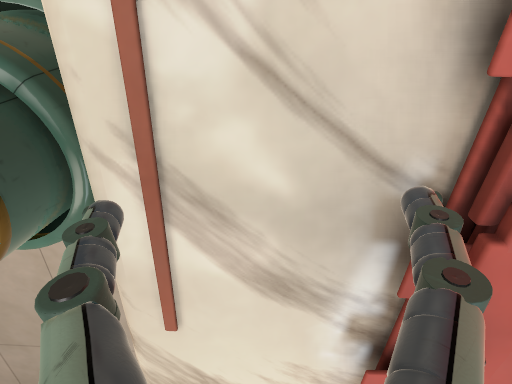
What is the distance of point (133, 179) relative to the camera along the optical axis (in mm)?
128

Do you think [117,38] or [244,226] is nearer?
[117,38]

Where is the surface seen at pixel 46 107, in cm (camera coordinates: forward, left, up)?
(25.2, 18.4, 7.4)

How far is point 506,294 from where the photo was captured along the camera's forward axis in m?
0.12

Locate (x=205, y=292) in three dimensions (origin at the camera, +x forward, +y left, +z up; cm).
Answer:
(16.4, 2.9, -5.7)

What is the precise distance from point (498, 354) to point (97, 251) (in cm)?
18.5

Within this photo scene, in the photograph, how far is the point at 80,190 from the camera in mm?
291

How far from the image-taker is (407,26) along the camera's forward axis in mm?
96

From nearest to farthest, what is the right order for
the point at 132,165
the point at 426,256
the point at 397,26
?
the point at 426,256 < the point at 397,26 < the point at 132,165

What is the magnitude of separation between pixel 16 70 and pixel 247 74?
247 millimetres

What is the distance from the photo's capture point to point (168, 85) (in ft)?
0.35

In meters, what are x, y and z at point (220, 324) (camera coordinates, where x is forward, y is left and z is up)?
(0.178, 0.022, -0.082)

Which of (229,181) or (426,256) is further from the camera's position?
(229,181)

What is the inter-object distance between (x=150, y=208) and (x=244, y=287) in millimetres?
69

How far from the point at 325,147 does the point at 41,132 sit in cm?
26.8

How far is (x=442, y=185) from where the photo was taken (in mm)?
126

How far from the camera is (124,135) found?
0.386 feet

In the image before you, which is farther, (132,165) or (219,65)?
(132,165)

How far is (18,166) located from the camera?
0.23 m

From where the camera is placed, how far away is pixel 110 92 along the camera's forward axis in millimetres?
109

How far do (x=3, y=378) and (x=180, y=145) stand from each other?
7.660 ft

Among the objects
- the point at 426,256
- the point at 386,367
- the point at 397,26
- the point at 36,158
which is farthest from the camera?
the point at 36,158

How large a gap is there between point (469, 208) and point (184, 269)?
139 millimetres
